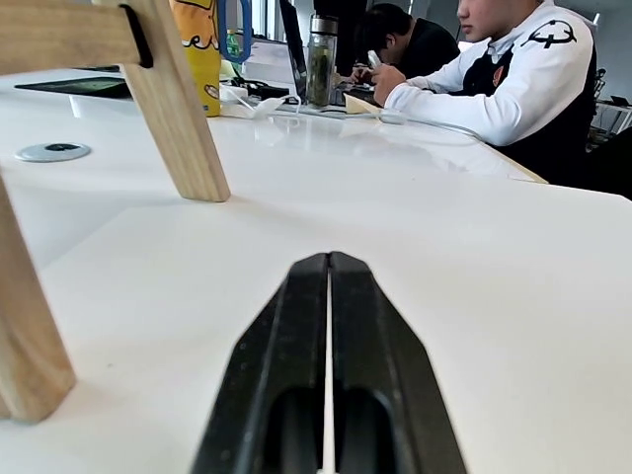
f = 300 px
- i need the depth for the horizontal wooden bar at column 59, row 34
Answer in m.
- It's about 0.11 meters away.
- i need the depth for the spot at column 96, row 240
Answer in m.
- It's about 0.18 meters away.
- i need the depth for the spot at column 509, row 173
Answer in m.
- It's about 0.41 meters away.
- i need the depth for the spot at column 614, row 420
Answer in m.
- It's about 0.11 meters away.
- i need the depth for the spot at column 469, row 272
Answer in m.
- It's about 0.19 meters away.
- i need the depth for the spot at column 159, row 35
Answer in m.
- It's about 0.17 meters away.
